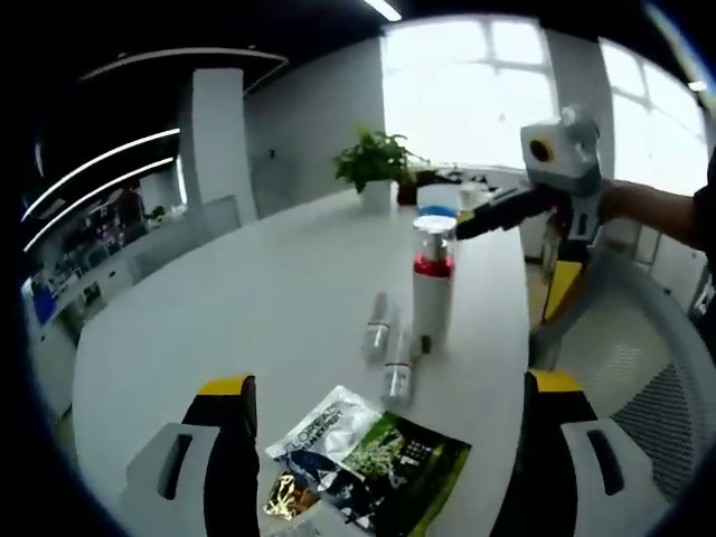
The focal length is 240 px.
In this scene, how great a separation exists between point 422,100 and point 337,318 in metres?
2.303

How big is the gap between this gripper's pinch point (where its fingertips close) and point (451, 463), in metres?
0.134

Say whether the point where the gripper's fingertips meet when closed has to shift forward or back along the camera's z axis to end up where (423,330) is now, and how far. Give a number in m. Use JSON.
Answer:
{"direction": "forward", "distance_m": 0.126}

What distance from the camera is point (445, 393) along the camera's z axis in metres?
0.228

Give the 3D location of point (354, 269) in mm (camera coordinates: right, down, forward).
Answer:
(-61, -15, 503)

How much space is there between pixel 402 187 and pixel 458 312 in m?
0.813

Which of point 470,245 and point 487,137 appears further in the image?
point 487,137

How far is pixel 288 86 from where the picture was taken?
2070mm

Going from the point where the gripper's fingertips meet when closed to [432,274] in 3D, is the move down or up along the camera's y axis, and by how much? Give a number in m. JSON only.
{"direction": "up", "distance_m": 0.052}

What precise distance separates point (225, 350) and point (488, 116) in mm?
2398

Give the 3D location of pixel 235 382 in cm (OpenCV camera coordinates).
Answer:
(-6.8, 4.9, 8.6)

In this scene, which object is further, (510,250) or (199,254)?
(199,254)

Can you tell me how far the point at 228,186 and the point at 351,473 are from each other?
9.232ft

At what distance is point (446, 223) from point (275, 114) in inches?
127.54

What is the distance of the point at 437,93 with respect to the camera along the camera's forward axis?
1.711m

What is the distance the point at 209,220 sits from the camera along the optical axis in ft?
4.599

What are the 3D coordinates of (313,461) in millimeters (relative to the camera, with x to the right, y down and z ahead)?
(-63, 169, 161)

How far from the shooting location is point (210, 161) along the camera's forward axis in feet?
5.842

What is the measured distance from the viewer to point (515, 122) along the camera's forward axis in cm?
156.8

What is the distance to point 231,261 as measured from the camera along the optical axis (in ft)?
2.023

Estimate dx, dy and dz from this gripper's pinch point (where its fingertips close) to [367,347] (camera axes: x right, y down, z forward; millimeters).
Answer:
(-16, 35, 153)

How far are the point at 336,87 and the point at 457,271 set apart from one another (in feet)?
8.561

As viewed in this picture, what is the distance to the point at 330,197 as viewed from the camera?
4.713ft

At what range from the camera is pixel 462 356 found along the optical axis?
0.272 m

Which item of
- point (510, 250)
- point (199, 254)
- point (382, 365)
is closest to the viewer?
point (382, 365)

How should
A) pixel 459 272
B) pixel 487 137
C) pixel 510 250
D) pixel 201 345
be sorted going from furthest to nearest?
pixel 487 137 → pixel 510 250 → pixel 459 272 → pixel 201 345

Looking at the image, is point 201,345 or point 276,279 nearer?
point 201,345
